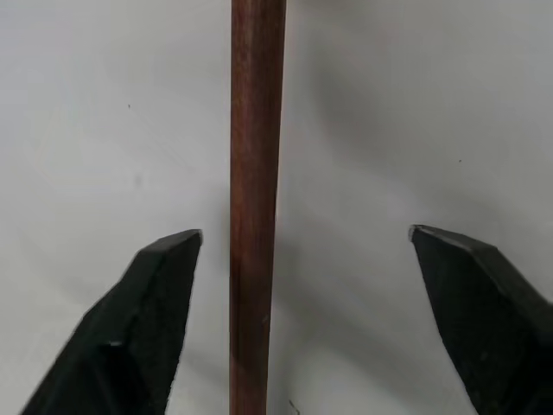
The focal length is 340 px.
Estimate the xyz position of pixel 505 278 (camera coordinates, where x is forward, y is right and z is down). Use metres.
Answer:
(0.066, 0.046, 0.014)

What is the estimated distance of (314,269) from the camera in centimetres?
11.4

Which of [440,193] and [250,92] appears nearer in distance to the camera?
[250,92]

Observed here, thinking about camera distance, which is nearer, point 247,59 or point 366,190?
point 247,59

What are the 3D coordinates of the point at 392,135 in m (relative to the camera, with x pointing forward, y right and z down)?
(0.106, 0.038, -0.022)

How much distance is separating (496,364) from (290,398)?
0.078 meters

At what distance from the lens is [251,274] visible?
0.288ft

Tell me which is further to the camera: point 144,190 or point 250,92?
point 144,190

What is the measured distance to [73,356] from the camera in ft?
0.197

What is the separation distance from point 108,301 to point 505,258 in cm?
8.2

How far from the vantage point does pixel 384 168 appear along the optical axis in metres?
0.108

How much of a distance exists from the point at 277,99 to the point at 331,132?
3.0 cm

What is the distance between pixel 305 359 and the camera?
12.0 centimetres

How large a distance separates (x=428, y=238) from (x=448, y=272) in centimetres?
1.2

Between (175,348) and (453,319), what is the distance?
67mm

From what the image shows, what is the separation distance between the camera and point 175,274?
85mm

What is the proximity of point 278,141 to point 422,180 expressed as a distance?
5.2cm

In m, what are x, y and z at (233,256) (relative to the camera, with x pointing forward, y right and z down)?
(0.088, -0.010, 0.013)

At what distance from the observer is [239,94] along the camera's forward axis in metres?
0.079

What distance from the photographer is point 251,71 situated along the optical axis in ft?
0.249

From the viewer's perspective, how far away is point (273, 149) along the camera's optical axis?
0.082 meters
